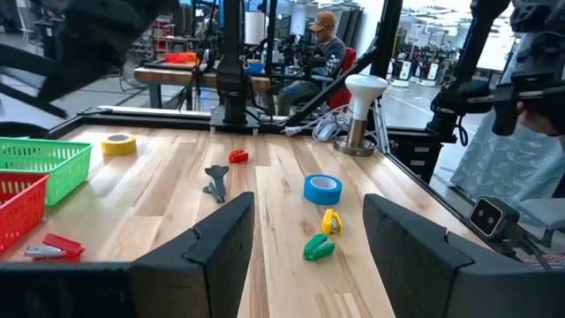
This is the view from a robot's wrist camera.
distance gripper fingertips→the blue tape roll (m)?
0.37 metres.
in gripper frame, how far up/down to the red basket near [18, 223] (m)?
Down 0.11 metres.
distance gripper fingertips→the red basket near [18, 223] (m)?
0.37 metres.
